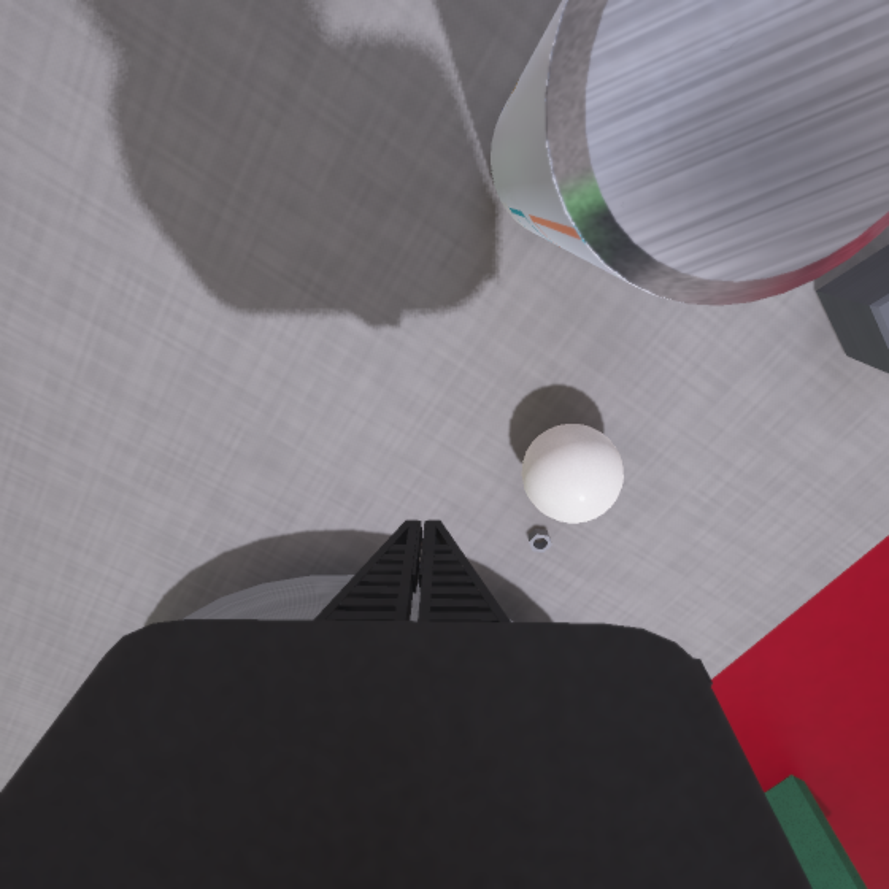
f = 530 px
Which way, up or down in its own camera frame, should the end effector shift to point directly at the can @ (704, 142)?
Needs to go up.
Which way, up or down in its own camera frame, should the end effector shift to point directly at the nut @ (542, 545)?
Needs to go down.
Which way, up or down in its own camera frame, should the end effector shift to point directly at the spot at pixel (15, 89)?
Needs to go up.
